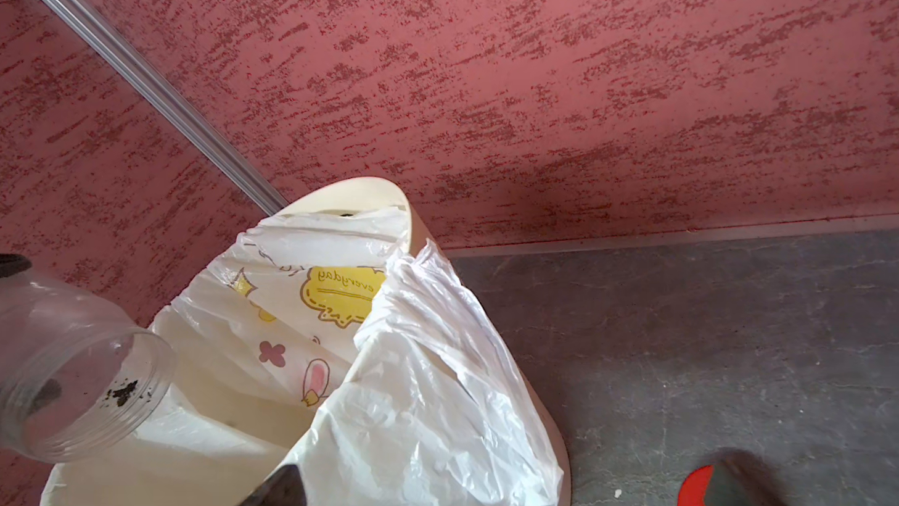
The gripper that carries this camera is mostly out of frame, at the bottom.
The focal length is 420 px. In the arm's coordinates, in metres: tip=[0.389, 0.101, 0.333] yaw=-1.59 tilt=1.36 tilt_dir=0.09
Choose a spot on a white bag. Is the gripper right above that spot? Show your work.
White bag: at (424, 459)
Spot straight below the gripper: below the picture
Offset right in the picture ~ -0.078 m
Offset up in the picture ~ 0.052 m
Picture right, in the arm's axes = (cos(yaw), sin(yaw)) = (cos(-1.59), sin(-1.59)) = (-0.019, -1.000)
Picture up, in the arm's axes = (-sin(yaw), cos(yaw)) = (1.000, -0.019)
Move = offset right * picture right + offset up * picture up = -0.078 * (-0.019, -1.000) + 0.052 * (1.000, -0.019) = (0.053, 0.077) m
Target = tip + move = (0.389, 0.101) + (0.053, 0.077) = (0.442, 0.178) m
Length of the move = sqrt(0.053**2 + 0.077**2) = 0.093 m
Lined up (within 0.02 m)? 0.093 >= 0.02, so no
